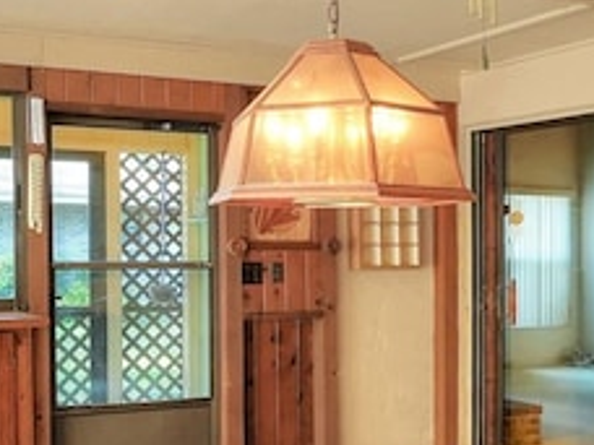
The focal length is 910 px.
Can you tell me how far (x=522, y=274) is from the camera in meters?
5.74

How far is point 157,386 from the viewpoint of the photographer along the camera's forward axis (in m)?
5.01

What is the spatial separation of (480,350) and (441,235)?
75cm

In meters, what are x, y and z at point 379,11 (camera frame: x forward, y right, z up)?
(4.46, 0.36, 0.99)

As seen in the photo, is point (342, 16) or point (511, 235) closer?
point (342, 16)

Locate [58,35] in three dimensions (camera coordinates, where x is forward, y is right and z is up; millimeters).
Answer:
(4635, -1243, 974)

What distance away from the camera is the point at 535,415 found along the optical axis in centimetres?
570

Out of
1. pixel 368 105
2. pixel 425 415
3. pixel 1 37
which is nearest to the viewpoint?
pixel 368 105

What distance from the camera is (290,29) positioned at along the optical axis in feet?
15.6

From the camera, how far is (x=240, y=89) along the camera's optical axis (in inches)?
203

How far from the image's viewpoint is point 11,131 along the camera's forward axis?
4.60 meters

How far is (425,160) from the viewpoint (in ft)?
5.52

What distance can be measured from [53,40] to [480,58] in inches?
98.4

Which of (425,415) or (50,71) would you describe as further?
(425,415)

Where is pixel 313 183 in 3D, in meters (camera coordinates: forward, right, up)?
(1.62, 0.02, 0.07)

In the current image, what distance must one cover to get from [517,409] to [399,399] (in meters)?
0.71

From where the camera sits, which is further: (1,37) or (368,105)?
(1,37)

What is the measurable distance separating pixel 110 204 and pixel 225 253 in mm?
699

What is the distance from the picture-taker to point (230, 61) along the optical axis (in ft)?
16.9

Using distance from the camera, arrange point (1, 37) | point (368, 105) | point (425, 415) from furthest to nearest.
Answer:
point (425, 415) > point (1, 37) > point (368, 105)

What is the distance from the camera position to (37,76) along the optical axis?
4599 mm

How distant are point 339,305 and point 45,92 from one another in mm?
2124

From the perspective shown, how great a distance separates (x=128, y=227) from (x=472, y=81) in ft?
7.64
